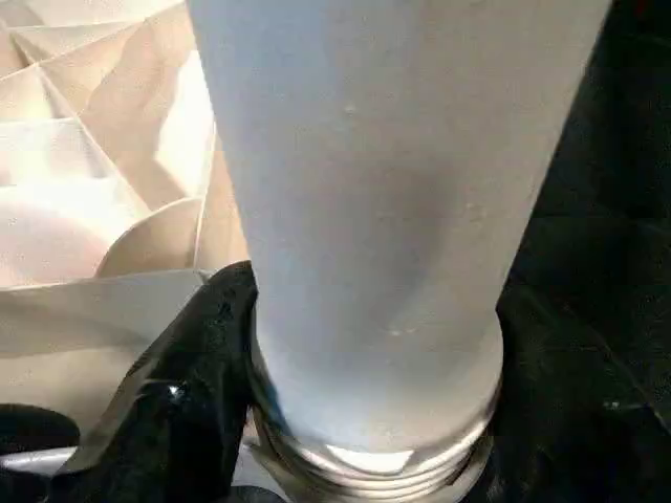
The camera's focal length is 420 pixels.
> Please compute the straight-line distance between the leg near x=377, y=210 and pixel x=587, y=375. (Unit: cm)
Straight line: 4.6cm.
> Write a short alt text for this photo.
A close-up wrist-camera view of a pale cylindrical object with shiny rings at its lower end, between two dark gripper fingers.
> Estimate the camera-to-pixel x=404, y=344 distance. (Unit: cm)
It's about 6.2cm away.
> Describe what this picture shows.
A smooth, pale grey-white cylindrical object with shiny ridged rings at its lower end sits between dark gripper fingers, with a cream-coloured ribbed structure on the left and a dark area on the right.
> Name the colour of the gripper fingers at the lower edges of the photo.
Black
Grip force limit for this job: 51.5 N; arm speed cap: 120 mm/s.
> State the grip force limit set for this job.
The grip force limit is 51.5 N.
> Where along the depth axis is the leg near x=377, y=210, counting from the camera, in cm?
It's roughly 4.8cm from the lens.
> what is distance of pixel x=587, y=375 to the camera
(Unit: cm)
Roughly 6.5cm from the viewpoint.
